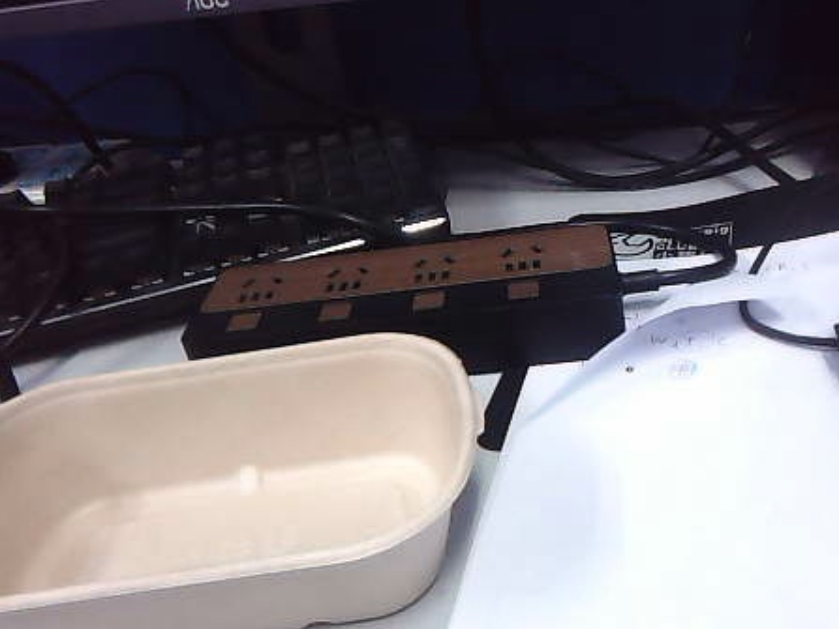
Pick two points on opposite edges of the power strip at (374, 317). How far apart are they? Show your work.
True span ≈ 19.3 cm
Endpoints: (185, 343), (622, 285)
Span in the image = √((622 - 185)² + (343 - 285)²) = 441 px
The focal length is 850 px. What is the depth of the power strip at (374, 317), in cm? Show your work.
Distance from the camera = focal length × true span / span in the image = 850 × 19.3 / 441 = 37.2 cm
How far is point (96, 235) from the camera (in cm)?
44.9
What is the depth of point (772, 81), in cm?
58.7
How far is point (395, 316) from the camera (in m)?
0.37
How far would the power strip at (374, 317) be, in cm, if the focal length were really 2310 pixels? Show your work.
Distance from the camera = focal length × true span / span in the image = 2310 × 19.3 / 441 = 101.1 cm
